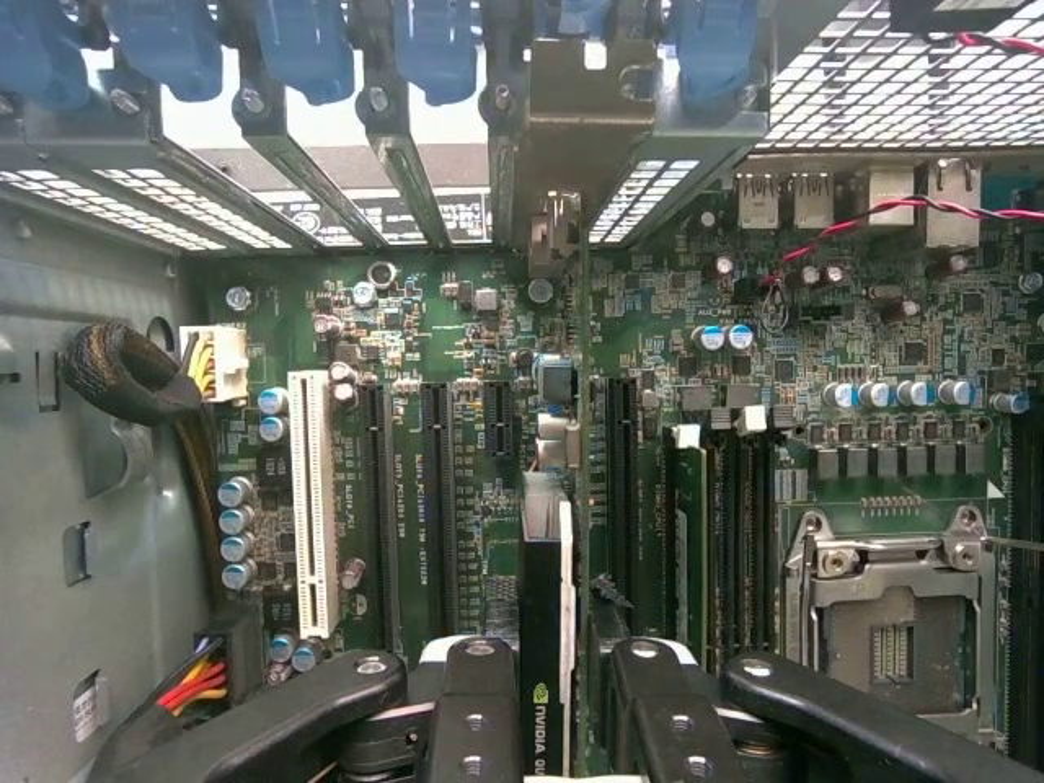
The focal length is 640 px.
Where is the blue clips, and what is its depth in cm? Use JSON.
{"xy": [441, 41], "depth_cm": 9.5}
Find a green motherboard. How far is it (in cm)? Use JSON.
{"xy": [475, 327], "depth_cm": 21.6}
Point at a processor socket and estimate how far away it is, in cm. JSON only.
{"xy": [898, 620], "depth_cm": 22.3}
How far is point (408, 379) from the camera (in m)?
0.215
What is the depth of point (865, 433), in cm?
22.1
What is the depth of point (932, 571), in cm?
22.1
